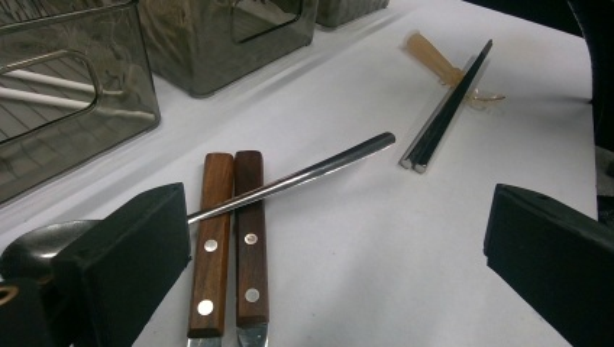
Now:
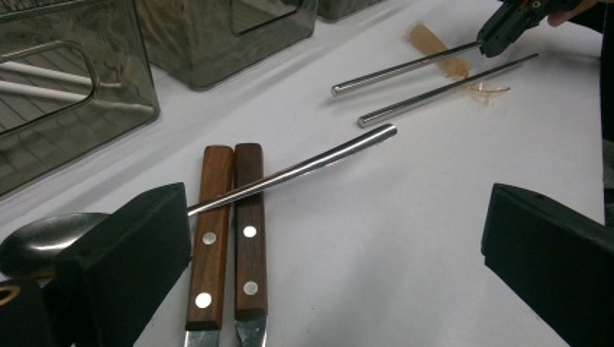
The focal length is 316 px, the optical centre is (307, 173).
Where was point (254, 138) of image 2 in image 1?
[254, 145]
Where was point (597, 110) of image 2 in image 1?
[590, 118]
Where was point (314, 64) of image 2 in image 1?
[313, 72]
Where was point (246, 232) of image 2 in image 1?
[248, 239]
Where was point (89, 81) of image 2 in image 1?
[91, 89]
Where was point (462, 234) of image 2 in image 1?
[460, 241]
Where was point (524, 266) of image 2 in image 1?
on the gripper
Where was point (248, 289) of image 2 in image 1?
[249, 297]
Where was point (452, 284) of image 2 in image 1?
[451, 290]
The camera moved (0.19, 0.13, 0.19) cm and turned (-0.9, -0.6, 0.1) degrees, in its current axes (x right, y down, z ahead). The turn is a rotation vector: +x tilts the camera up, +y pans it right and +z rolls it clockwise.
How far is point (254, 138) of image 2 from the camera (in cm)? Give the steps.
Match in image 1: (254, 145)
Lens distortion: small
Without the rotation = (254, 145) rotated by (0.9, 0.6, -0.1) degrees = (257, 140)
Parallax in x = 257 - 254 = 3 px, too small to triangulate
Depth by eye ≈ 20.5 cm
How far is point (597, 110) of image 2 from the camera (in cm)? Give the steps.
Match in image 1: (590, 118)
Lens distortion: small
Without the rotation = (590, 118) rotated by (0.9, 0.6, -0.1) degrees = (597, 112)
Parallax in y = 112 - 110 = 2 px, too small to triangulate
Depth by eye ≈ 29.1 cm
